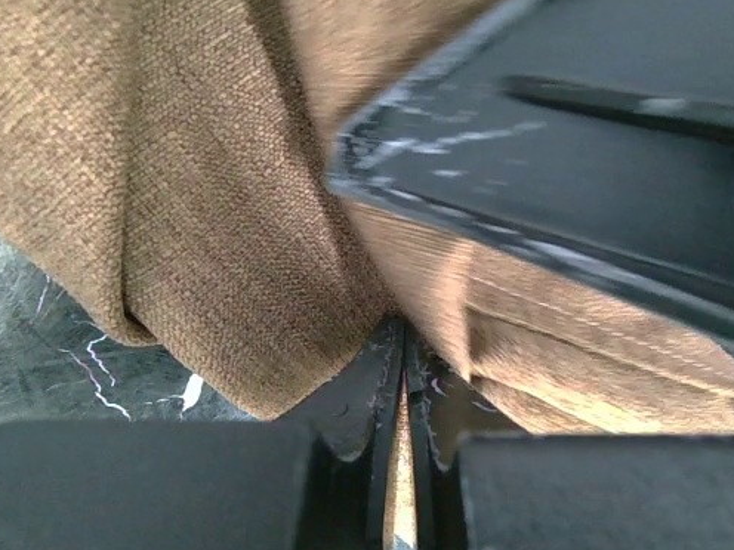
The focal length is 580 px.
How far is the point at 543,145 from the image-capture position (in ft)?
0.277

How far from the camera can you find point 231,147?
12.0 cm

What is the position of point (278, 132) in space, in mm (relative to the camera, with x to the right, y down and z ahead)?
(-18, -30, 121)

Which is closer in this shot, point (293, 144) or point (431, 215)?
point (431, 215)

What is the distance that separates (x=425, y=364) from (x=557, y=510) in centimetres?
8.0

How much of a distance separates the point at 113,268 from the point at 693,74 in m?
0.104

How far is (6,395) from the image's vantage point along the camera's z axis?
122 mm

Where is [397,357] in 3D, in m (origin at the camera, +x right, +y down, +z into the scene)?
(0.007, 0.017, 0.122)

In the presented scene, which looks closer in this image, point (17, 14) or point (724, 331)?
point (724, 331)

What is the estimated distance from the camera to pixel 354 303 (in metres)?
0.140

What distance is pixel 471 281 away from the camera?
14.5 centimetres

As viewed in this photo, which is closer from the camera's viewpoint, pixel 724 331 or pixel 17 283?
pixel 724 331

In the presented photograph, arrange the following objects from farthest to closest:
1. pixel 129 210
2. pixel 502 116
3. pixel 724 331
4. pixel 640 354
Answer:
pixel 640 354 > pixel 129 210 > pixel 502 116 > pixel 724 331

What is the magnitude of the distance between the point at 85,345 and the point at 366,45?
84mm

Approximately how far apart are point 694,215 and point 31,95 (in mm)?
103

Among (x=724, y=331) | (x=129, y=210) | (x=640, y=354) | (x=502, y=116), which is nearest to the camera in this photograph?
(x=724, y=331)

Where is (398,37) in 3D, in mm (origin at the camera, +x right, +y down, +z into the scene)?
(6, -43, 102)

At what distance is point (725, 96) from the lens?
2.73 inches

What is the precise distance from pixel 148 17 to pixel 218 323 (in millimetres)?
62

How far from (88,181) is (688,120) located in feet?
0.320

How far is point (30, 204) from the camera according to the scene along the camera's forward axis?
104 mm

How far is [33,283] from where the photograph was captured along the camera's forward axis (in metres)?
0.117

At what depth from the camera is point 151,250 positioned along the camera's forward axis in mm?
120
